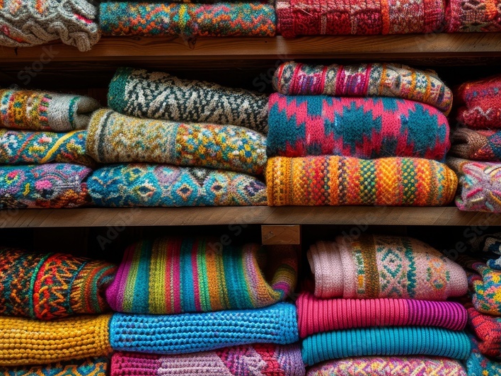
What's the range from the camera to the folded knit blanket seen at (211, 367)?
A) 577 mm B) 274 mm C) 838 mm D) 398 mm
C
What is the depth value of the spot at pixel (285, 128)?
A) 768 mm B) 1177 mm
A
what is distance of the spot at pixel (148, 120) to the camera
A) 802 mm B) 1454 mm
A
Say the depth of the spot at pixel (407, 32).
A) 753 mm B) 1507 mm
A
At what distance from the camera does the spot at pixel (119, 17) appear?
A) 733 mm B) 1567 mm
A
